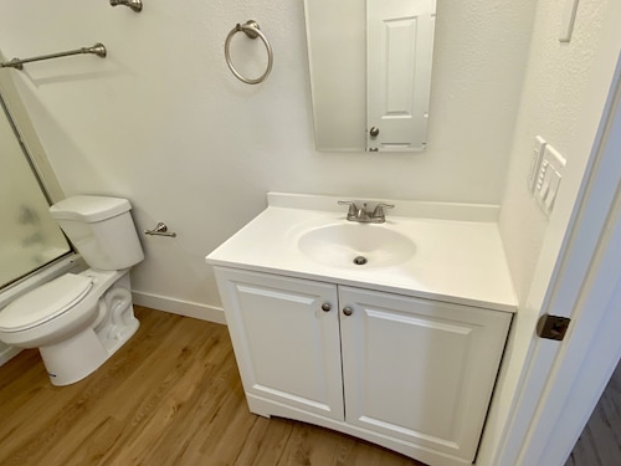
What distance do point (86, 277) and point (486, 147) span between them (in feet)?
6.41

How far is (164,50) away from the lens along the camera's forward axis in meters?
1.36

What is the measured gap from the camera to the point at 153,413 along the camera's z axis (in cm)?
151

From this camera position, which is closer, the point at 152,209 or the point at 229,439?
the point at 229,439

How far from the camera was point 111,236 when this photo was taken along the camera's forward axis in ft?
5.85

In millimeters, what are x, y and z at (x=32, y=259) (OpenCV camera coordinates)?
(-1754, 165, 2188)

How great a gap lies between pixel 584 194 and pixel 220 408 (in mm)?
1546

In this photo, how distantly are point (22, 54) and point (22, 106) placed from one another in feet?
1.05

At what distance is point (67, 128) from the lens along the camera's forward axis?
1753 mm

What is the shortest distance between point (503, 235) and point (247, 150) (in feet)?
3.38

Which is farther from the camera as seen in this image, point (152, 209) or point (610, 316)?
point (152, 209)

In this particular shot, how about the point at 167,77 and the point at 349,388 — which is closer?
the point at 349,388

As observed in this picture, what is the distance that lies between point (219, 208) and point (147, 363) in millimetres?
906

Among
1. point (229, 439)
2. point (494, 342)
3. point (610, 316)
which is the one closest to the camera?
point (610, 316)

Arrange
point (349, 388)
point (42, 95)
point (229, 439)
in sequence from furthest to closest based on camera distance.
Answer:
1. point (42, 95)
2. point (229, 439)
3. point (349, 388)

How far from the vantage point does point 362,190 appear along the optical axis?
1.32m

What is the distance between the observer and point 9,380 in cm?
177

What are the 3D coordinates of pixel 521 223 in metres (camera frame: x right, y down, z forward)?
(0.55, -0.03, 0.85)

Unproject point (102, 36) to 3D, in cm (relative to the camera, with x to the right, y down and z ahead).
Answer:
(-88, -83, 144)

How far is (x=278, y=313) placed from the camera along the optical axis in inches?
43.7

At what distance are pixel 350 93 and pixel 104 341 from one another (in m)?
1.80

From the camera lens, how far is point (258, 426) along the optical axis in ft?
4.62

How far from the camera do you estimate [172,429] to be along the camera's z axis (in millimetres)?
1433
